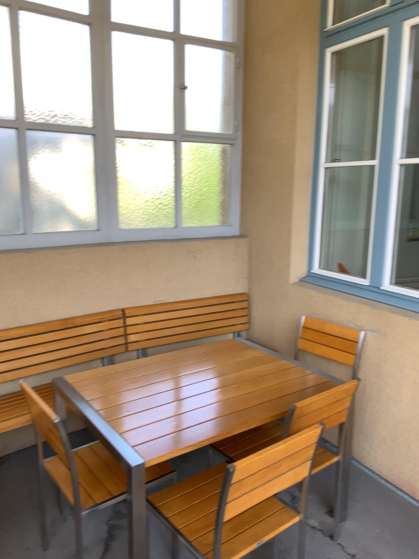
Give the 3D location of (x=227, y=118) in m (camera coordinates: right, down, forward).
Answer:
(0.14, -1.22, 3.67)

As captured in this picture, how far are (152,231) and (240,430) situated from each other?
6.37ft

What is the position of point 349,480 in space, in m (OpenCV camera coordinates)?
(0.83, 1.22, 2.74)

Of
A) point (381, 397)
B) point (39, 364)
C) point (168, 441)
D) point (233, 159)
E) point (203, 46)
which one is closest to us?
point (168, 441)

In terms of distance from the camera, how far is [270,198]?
350 cm

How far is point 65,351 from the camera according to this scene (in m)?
3.03

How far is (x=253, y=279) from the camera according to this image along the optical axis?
12.4 feet

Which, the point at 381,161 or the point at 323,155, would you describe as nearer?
the point at 381,161

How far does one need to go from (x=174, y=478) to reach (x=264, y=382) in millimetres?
977

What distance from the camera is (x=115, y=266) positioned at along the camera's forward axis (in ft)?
10.7

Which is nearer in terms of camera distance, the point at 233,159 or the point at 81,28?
the point at 81,28

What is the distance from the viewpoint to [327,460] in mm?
2127

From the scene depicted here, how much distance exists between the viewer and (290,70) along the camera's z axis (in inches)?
126

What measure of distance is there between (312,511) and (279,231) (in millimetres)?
1855

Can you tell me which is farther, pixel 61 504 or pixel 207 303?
pixel 207 303

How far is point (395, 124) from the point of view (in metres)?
2.66

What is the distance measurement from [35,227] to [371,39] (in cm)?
239

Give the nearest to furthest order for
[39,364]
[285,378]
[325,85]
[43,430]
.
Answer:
[43,430] → [285,378] → [39,364] → [325,85]

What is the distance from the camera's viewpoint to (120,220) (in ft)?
11.1

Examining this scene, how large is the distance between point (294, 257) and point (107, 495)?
6.69ft

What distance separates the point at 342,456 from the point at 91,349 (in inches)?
67.1

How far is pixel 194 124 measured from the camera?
11.6 feet

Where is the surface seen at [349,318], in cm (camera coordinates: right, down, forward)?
(87, 28, 289)
